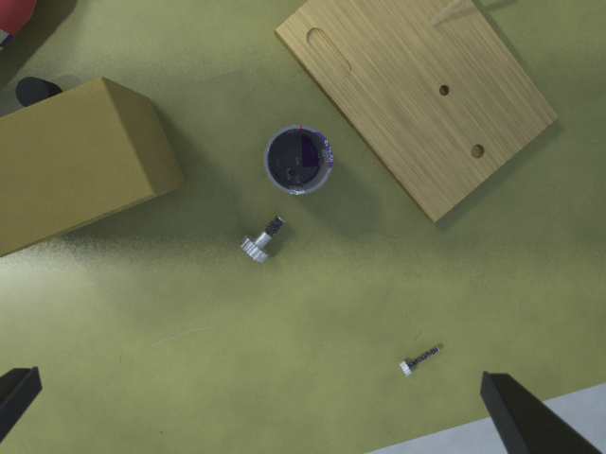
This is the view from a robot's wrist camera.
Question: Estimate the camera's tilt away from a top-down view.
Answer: About 9 degrees.

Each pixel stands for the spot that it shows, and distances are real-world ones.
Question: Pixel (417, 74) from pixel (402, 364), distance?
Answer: About 183 mm.

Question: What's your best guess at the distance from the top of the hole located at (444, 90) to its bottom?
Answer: About 9 mm.

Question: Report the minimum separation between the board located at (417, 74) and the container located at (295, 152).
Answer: About 22 mm.

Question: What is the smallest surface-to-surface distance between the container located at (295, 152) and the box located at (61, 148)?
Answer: About 50 mm.

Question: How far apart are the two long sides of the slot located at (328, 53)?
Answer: About 11 mm.

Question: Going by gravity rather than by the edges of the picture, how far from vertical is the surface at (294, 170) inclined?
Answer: About 90 degrees.

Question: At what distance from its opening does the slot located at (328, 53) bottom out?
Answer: About 3 mm.

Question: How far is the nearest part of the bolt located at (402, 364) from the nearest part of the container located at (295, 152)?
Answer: About 132 mm.

